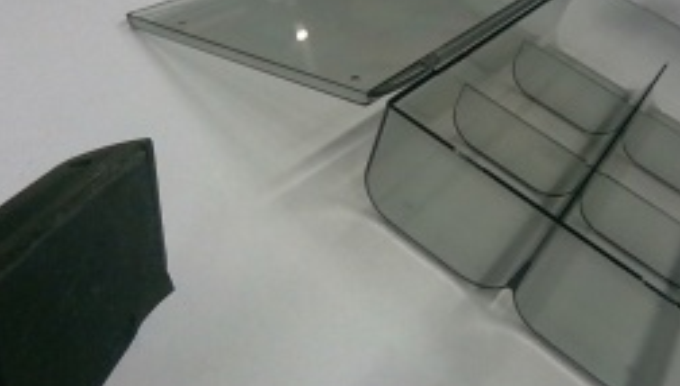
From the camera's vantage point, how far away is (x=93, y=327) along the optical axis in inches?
3.07

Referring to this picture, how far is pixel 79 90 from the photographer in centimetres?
21.5

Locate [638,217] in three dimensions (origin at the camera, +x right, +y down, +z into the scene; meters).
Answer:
(0.120, 0.010, 0.227)

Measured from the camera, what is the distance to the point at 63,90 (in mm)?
213

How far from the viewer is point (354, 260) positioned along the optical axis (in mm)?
191

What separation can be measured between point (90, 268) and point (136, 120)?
14.6cm

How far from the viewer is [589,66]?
311 mm

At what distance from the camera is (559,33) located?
309 millimetres

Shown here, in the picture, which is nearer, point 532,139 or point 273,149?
point 273,149

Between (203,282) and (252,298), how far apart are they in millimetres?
15

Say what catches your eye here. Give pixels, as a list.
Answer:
- box (578,209)

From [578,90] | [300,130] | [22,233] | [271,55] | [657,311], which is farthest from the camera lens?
[578,90]

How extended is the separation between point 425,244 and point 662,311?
0.07m

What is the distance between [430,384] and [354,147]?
95 mm

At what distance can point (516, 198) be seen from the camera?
16.1 centimetres

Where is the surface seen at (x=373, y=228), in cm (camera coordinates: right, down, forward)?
(1.2, 1.2, 20.2)

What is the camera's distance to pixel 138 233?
0.09m

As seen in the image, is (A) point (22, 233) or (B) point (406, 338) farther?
(B) point (406, 338)
